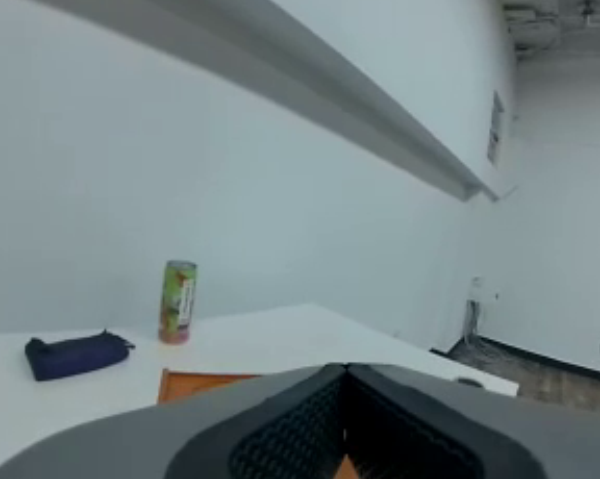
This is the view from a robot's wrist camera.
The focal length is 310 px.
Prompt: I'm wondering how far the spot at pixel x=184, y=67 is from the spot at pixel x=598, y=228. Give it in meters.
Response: 3.03 m

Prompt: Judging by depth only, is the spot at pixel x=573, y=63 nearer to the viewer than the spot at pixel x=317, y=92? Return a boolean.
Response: false

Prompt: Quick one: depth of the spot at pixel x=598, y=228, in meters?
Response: 1.92 m

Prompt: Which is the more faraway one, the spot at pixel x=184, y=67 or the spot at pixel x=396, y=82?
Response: the spot at pixel x=396, y=82

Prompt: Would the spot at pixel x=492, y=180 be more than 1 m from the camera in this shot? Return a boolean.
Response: true

